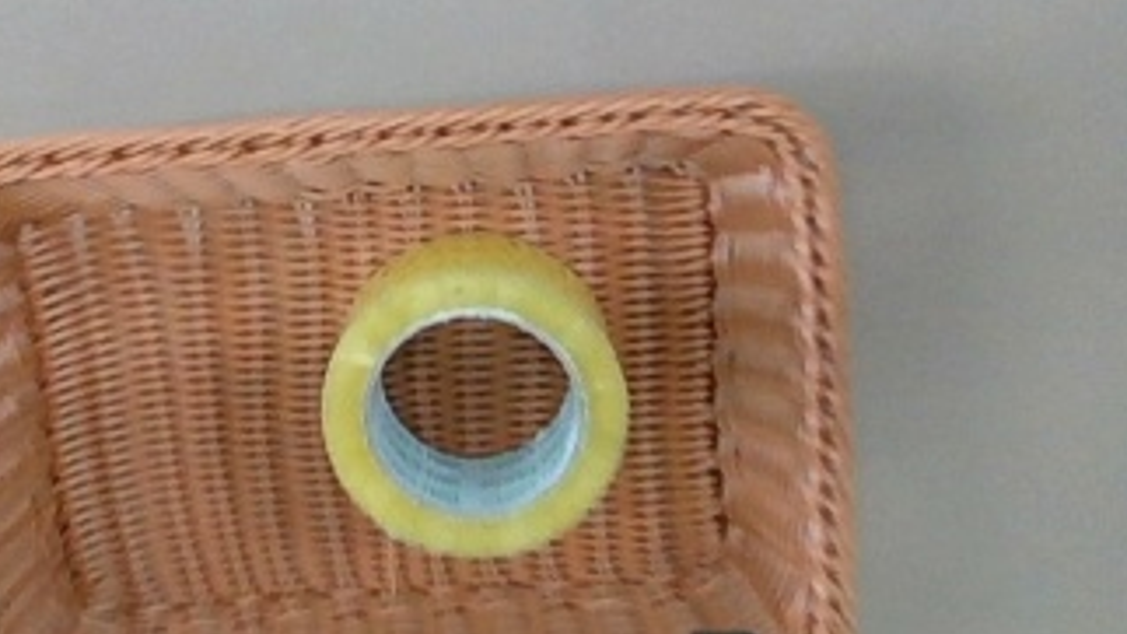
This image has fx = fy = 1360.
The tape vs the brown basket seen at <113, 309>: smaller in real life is the tape.
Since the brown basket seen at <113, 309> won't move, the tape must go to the left in the image to meet it.
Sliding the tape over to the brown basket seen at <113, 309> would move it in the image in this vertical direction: up.
